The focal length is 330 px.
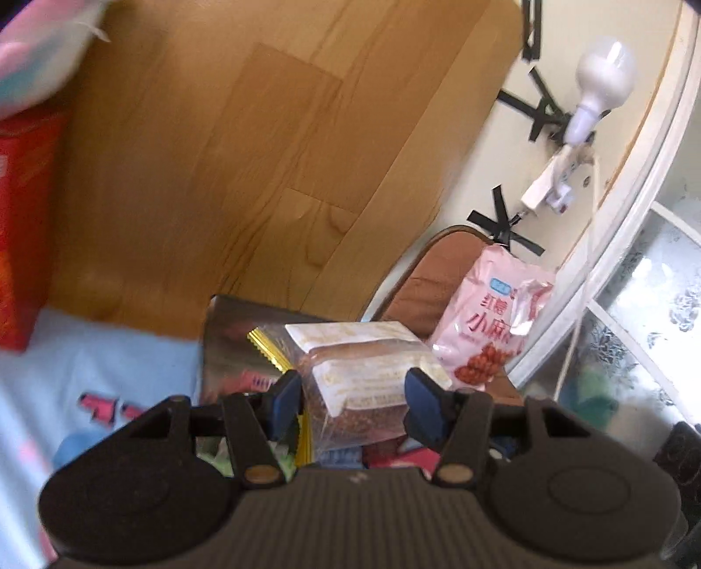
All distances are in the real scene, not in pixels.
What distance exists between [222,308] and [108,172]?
17.2 centimetres

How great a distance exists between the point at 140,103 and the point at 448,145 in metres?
0.31

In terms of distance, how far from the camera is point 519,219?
1.459 ft

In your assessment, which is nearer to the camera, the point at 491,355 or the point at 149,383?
the point at 149,383

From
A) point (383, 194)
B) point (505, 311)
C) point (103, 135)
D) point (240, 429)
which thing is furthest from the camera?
point (505, 311)

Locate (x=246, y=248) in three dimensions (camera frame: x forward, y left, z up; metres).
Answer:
(0.327, 0.117, 0.055)

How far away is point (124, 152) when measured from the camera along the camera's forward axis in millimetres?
212

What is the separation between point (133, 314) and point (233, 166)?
0.19 metres

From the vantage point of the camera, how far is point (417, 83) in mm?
262

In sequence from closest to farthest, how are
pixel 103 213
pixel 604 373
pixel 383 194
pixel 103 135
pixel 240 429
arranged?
pixel 240 429 → pixel 103 135 → pixel 103 213 → pixel 383 194 → pixel 604 373

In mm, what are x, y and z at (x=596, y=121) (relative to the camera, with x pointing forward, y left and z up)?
(260, -275, 209)

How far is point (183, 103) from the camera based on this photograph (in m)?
0.21

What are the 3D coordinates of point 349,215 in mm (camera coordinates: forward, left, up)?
(339, 10, 91)

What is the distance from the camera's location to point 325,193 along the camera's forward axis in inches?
12.31

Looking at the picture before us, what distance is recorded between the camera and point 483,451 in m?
0.07

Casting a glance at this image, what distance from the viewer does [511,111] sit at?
0.34 m

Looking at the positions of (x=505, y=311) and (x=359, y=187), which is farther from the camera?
(x=505, y=311)

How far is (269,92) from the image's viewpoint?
0.23 m

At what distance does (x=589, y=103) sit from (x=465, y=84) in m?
0.16

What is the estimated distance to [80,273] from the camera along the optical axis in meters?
0.25

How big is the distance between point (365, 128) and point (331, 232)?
118mm

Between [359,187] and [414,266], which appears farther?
[414,266]

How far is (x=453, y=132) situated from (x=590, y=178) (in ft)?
1.21
